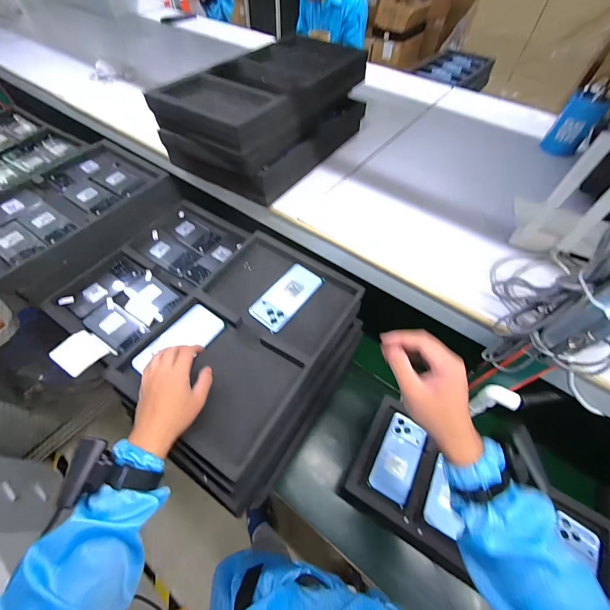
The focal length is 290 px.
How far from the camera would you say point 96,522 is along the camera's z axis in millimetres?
299

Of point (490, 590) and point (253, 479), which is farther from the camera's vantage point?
point (253, 479)

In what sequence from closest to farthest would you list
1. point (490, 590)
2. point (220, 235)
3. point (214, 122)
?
point (490, 590) < point (214, 122) < point (220, 235)

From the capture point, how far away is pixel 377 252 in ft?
2.088

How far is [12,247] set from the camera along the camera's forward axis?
62.7 cm

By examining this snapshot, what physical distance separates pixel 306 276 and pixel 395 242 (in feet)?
0.693

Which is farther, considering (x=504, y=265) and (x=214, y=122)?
(x=504, y=265)

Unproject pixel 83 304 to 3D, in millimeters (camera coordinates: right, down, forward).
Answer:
(-496, 0, 640)

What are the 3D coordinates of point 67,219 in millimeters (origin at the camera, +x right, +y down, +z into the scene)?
(-562, -202, 676)

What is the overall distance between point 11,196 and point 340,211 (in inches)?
32.46

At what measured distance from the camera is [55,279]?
61.7 cm

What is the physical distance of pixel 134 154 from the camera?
2.620 ft

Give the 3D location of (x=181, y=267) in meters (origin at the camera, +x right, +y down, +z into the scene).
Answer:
(-0.301, -0.092, 0.694)

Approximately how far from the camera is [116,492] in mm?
327

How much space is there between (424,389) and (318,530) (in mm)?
552

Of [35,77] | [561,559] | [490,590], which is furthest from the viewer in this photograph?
[35,77]

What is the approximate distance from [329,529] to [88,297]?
0.760 m

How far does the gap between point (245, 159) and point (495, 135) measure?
2.531ft

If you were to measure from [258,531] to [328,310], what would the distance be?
1037 millimetres

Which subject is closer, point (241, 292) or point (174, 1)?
point (241, 292)

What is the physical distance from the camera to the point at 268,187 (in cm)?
57.3

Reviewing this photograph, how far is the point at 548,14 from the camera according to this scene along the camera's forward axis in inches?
69.09

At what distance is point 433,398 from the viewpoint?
306 millimetres
